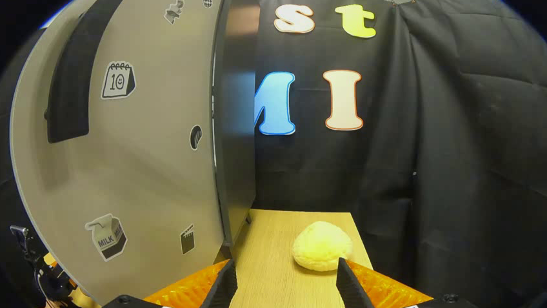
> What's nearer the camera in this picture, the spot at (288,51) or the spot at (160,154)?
the spot at (160,154)
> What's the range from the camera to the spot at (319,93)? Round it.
32 in
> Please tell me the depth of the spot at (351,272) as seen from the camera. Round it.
4 in
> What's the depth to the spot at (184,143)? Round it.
11 in
